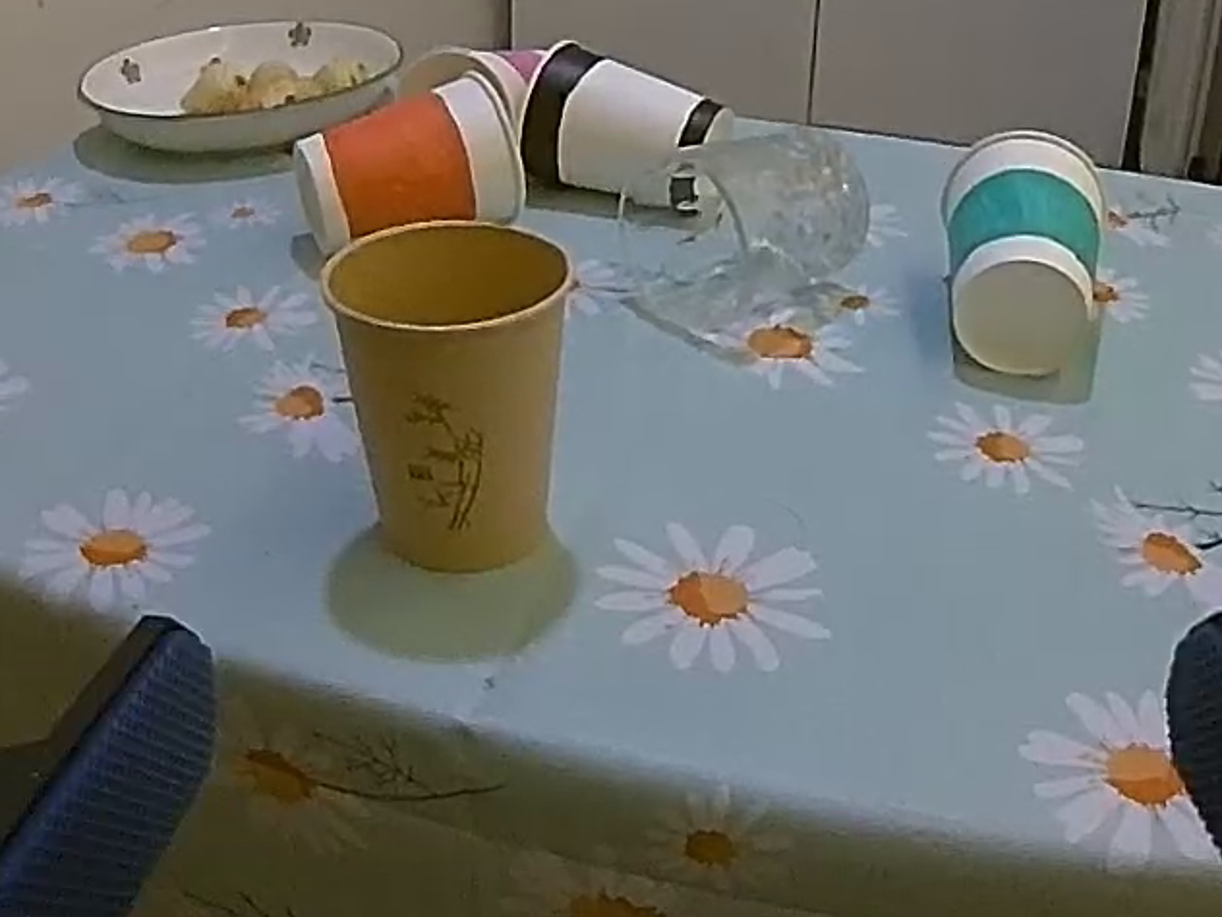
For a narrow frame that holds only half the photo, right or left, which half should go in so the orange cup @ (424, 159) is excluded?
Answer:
Right.
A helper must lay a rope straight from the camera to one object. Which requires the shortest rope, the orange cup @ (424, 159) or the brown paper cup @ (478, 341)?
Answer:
The brown paper cup.
